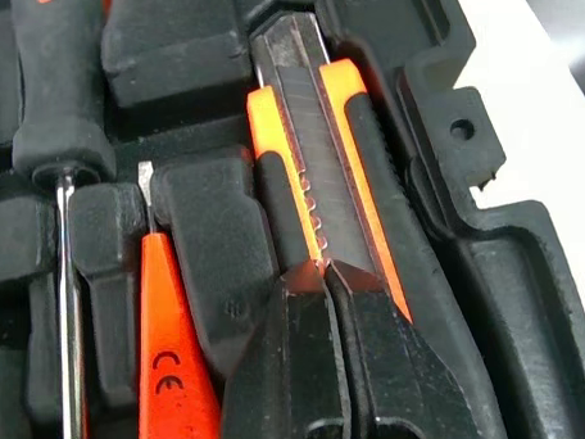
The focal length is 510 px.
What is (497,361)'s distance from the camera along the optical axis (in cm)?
9.6

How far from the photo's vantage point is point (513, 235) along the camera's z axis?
0.098 meters

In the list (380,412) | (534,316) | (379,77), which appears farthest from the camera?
(379,77)

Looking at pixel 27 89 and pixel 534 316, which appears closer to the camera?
pixel 534 316

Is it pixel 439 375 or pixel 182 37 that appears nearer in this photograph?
pixel 439 375

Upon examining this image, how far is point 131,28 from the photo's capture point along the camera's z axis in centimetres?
12.4

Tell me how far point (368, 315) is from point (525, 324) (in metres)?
0.035

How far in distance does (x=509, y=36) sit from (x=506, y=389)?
97 millimetres

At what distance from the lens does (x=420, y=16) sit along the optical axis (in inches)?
4.67

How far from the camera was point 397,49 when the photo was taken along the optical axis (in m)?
0.116

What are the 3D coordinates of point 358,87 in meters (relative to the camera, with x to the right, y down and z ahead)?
(0.015, -0.029, 0.116)

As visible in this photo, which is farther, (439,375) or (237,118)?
(237,118)

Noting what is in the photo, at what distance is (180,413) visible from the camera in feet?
0.301

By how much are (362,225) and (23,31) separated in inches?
3.72

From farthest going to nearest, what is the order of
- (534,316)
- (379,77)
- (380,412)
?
(379,77) > (534,316) > (380,412)

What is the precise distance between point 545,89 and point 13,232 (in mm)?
134

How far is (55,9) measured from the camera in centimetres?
12.5

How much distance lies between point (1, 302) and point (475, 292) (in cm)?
10.0

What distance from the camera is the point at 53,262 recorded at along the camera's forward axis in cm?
10.6

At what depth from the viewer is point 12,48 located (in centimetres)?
13.3

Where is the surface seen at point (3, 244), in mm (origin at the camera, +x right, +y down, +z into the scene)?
(-62, 5, 106)

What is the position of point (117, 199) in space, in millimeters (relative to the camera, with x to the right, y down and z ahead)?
(-37, -4, 108)

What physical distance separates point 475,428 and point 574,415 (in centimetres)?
4.0
